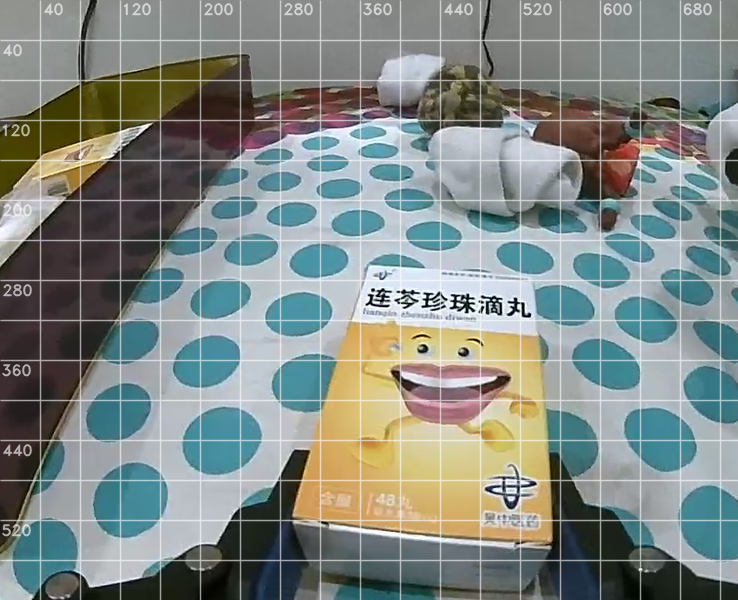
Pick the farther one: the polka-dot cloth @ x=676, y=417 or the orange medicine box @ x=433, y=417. polka-dot cloth
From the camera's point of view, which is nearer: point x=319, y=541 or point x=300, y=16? point x=319, y=541
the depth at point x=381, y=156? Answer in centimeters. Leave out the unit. 29.7
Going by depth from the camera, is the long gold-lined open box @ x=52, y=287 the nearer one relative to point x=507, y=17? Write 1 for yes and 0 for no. 1
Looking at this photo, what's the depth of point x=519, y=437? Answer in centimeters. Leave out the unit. 10.1
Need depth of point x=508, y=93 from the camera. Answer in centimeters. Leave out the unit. 41.1
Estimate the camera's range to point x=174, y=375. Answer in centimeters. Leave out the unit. 16.1
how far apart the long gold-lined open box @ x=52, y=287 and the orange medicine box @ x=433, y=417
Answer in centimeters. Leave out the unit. 12.9
